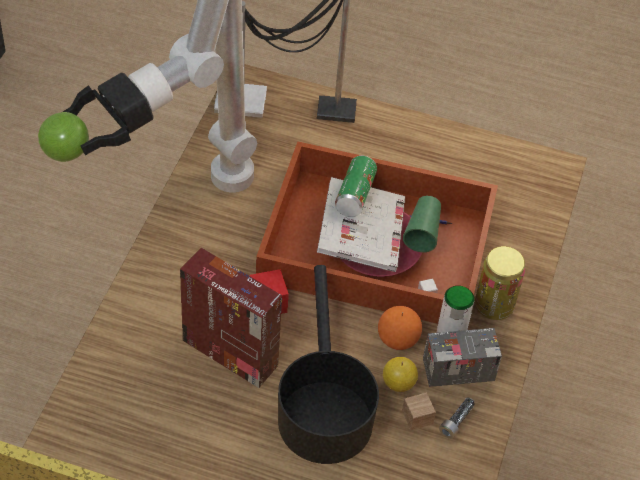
1. Give the depth of the bolt at pixel 456,419 relative to the camera. Tell me briefly.
Approximately 7.7 ft.
2. How far from the pot at pixel 326,396 is the spot at 447,244? Tell me briefly.
Somewhere around 1.4 ft.
3. what depth is the block at pixel 418,411 at
Tell me briefly.
The depth is 7.6 ft.
4. How far away from the viewer does the pot at pixel 326,396 sit? Tell me briefly.
7.8 ft or so.
5. Camera distance of the cup at pixel 423,225? Tell me briefly.
About 8.3 ft.
6. From this vantage point, how far off is the spot at 186,325? Tell me briefly.
The camera is 7.9 ft from the spot at 186,325.
7. Checking: how far is the spot at 291,396 from my camera right now? Tell me briefly.
Looks like 7.8 ft.
